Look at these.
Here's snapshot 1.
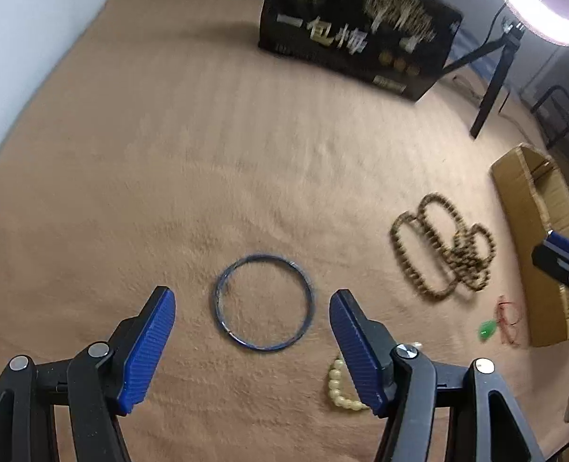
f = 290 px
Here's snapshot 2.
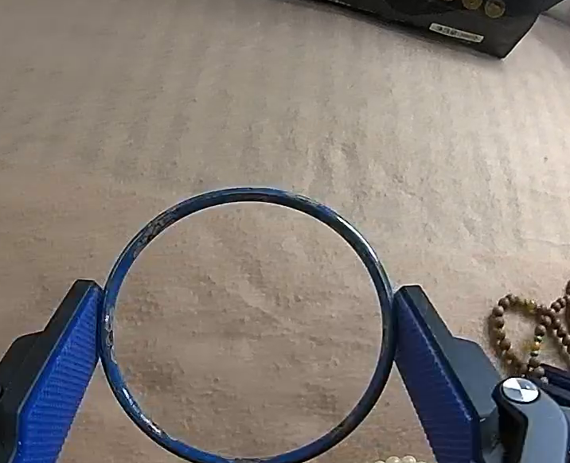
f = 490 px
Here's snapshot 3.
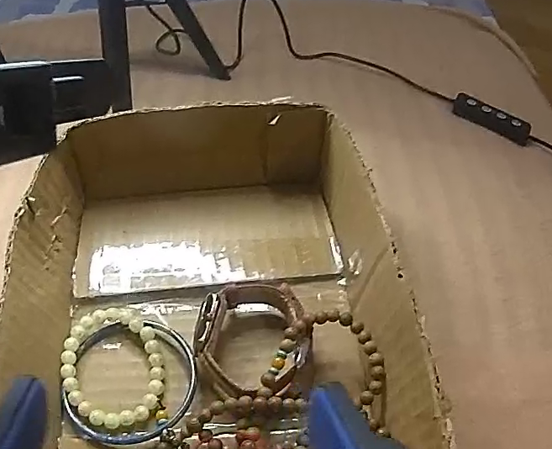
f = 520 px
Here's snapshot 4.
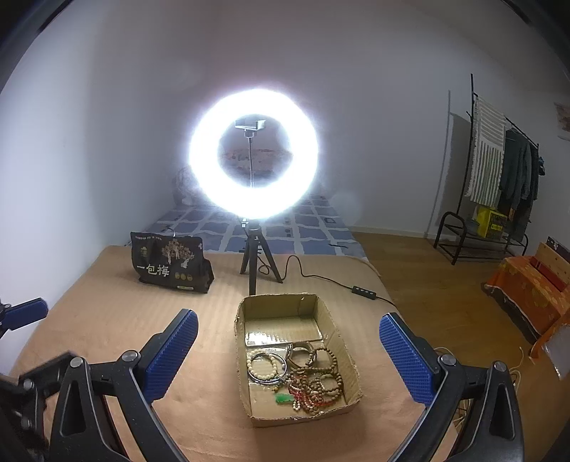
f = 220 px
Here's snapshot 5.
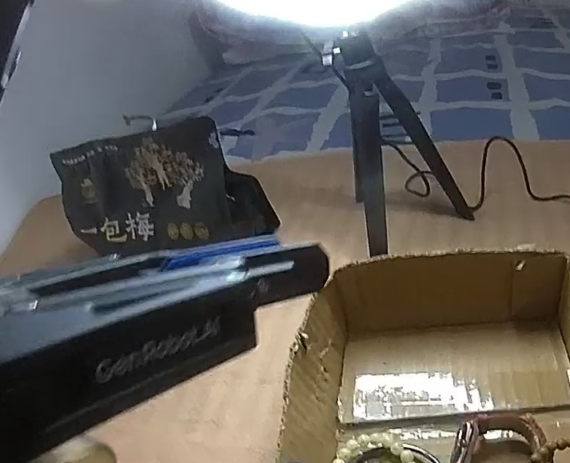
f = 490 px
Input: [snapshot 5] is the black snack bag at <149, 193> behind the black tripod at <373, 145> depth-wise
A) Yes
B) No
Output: A) Yes
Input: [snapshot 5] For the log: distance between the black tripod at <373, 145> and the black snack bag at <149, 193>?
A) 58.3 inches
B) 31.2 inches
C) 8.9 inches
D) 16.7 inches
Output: C) 8.9 inches
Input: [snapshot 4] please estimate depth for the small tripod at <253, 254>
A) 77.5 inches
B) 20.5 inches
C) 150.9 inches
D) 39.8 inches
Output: B) 20.5 inches
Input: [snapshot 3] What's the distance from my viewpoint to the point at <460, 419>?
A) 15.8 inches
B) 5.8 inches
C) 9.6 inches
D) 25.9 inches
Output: C) 9.6 inches
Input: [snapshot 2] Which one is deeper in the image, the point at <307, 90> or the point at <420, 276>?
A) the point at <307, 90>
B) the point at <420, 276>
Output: A) the point at <307, 90>
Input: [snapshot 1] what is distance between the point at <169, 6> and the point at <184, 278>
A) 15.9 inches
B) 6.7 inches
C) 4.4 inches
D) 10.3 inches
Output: A) 15.9 inches
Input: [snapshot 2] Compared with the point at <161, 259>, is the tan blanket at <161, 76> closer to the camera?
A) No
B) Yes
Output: A) No
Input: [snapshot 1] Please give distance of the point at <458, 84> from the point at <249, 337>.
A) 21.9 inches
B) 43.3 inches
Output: A) 21.9 inches
